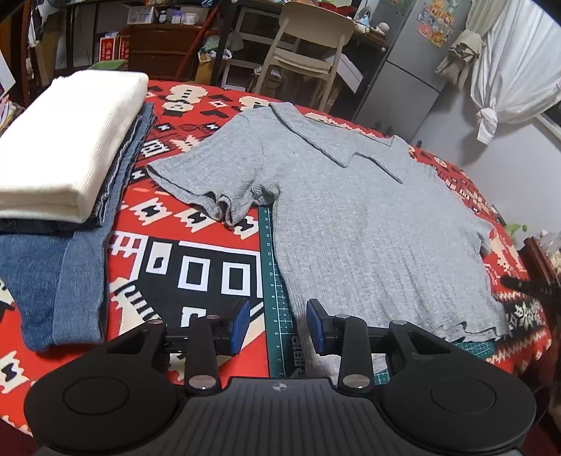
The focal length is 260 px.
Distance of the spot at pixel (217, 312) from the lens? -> About 17.9 cm from the camera.
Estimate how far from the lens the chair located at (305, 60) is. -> Its depth is about 110.3 cm.
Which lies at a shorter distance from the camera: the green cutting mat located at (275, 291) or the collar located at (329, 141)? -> The green cutting mat, by the look of it.
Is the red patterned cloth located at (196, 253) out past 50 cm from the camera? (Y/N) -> N
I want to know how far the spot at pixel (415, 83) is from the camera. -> It's roughly 130.0 cm from the lens.
